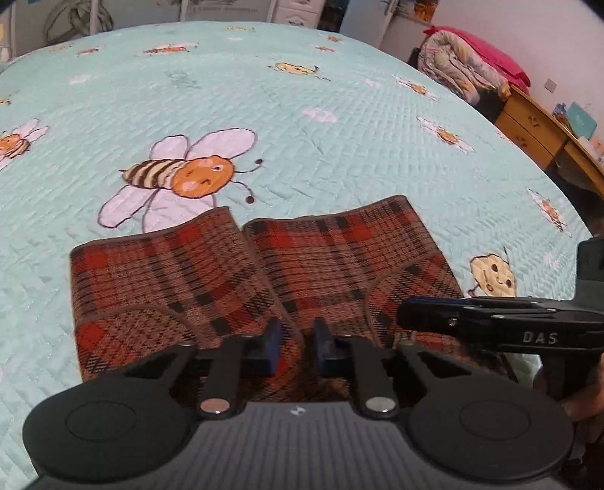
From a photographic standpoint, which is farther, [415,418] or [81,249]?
[81,249]

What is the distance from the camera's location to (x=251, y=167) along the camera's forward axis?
0.899ft

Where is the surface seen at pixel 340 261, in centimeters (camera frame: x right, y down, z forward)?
(3.3, 0.2, 21.5)

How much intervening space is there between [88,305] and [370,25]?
312.7 centimetres

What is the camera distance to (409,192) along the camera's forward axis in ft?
1.05

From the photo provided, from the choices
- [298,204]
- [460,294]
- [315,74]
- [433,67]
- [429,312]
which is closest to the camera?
[429,312]

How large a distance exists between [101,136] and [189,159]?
135mm

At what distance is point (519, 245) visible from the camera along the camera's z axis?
1.097ft

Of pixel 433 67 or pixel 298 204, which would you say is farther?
pixel 433 67

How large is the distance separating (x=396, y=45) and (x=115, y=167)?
290.4 centimetres

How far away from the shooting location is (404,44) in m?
1.97

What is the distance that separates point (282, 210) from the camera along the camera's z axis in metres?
0.24

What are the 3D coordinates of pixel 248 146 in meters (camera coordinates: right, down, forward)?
(-0.054, -0.126, 0.296)

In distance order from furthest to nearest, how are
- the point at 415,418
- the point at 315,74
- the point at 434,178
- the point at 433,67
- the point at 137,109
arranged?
the point at 433,67 → the point at 315,74 → the point at 434,178 → the point at 137,109 → the point at 415,418

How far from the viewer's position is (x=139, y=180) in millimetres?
229

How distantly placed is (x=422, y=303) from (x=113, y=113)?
0.42m

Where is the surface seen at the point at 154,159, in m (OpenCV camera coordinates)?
(-0.145, -0.102, 0.251)

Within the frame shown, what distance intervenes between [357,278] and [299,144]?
19.5 centimetres

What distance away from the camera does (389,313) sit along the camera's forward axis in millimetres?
196

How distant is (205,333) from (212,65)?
1.818 feet

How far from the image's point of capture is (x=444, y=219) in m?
0.31

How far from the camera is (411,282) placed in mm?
213

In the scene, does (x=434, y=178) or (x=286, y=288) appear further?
(x=434, y=178)
